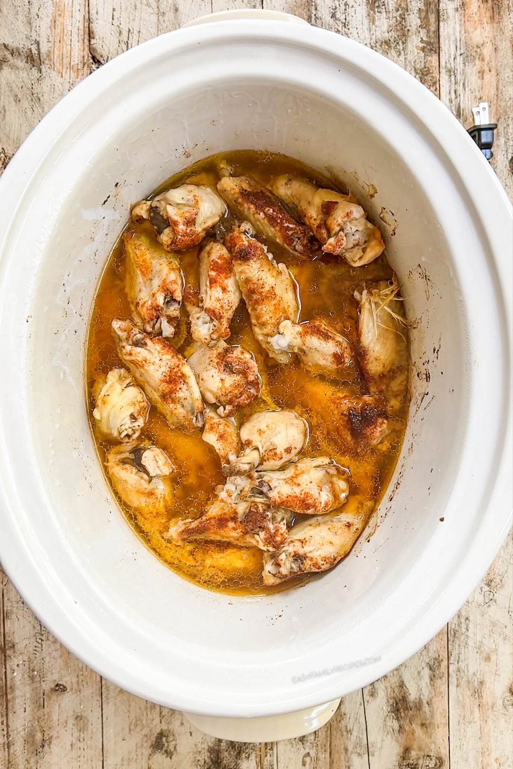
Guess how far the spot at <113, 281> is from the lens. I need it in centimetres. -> 52.5 cm
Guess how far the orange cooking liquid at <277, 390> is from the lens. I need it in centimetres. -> 52.6 cm
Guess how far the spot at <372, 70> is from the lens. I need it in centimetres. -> 42.6 cm
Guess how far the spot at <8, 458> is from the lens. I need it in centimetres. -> 43.9 cm
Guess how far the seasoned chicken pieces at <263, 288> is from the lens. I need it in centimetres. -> 50.3 cm
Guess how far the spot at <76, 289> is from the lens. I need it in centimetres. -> 50.0 cm
